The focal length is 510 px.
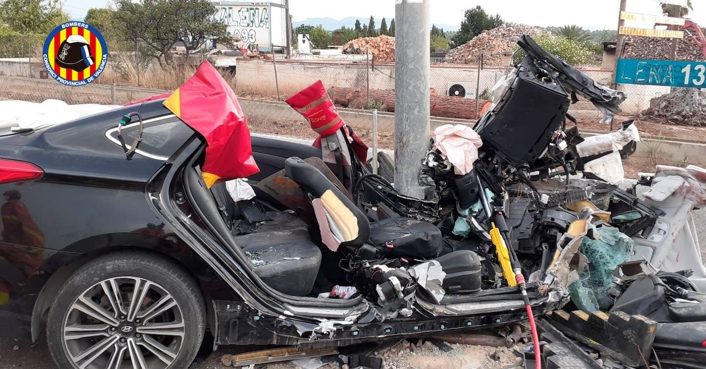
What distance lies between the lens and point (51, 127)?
2838 mm

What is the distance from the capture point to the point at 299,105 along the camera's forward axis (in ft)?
13.8

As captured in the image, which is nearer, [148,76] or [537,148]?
[537,148]

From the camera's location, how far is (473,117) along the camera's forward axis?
11891 mm

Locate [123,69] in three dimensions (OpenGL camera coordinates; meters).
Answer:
(-8.60, 4.30, -18.97)

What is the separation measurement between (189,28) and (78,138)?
66.3 feet

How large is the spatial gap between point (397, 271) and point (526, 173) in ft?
5.61

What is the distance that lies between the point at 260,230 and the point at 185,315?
1117 mm

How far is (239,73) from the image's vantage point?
1906 centimetres

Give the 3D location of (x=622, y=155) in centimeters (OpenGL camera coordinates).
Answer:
(230, 25, -432)

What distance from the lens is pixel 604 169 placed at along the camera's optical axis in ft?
14.1

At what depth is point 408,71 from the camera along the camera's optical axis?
471 cm

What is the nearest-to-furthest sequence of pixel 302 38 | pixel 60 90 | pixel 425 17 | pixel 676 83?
pixel 425 17
pixel 676 83
pixel 60 90
pixel 302 38

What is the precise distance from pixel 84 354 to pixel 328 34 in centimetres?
7141

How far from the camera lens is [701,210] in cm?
562

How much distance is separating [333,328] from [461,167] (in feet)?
5.27

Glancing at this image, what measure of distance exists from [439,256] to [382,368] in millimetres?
890

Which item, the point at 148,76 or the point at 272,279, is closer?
the point at 272,279

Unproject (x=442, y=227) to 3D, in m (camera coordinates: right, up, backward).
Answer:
(0.72, -0.35, -4.07)

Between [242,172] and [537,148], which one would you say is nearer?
[242,172]

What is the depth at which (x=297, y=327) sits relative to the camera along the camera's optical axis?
2.80 metres

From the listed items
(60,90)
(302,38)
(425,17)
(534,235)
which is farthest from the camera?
(302,38)

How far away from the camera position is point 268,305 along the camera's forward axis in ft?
9.16
